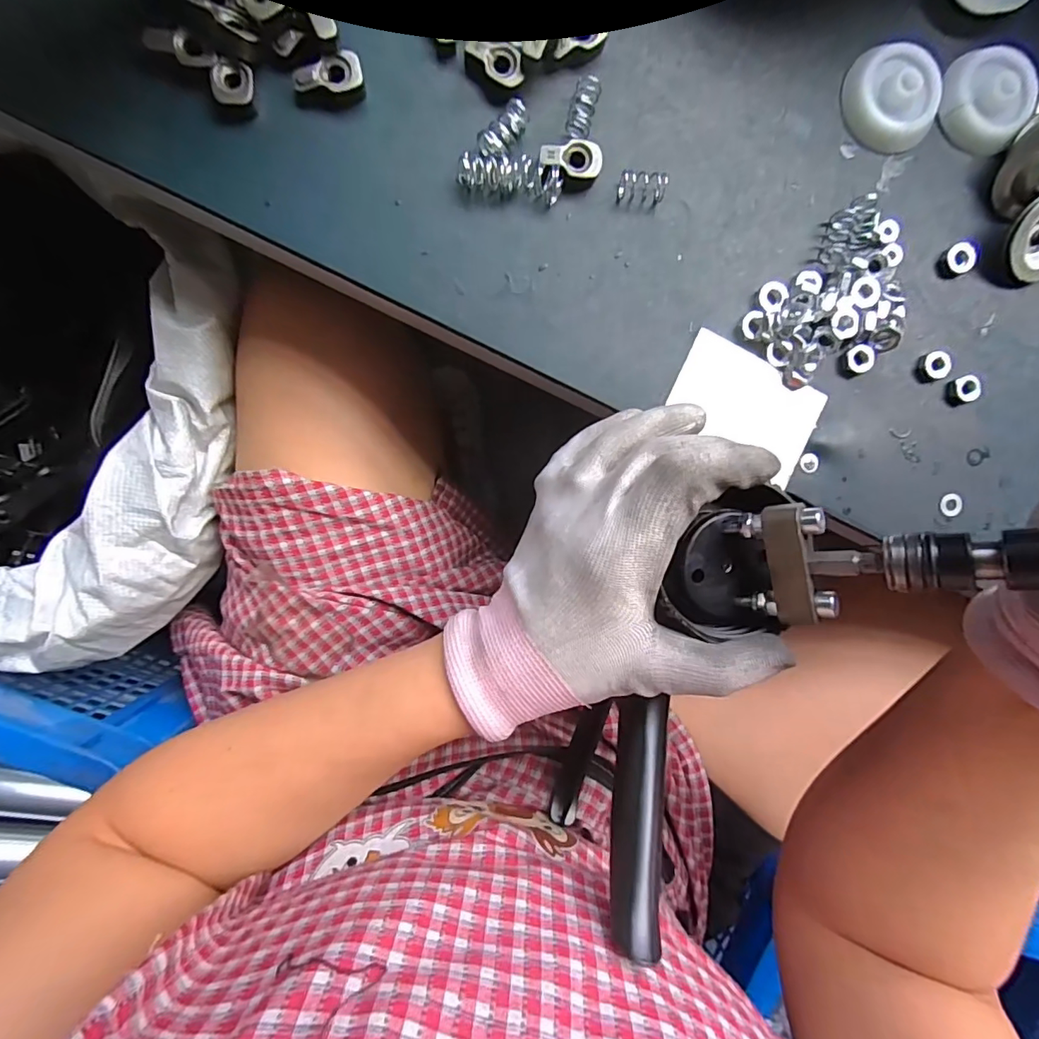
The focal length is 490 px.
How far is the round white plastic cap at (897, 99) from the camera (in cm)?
24.4
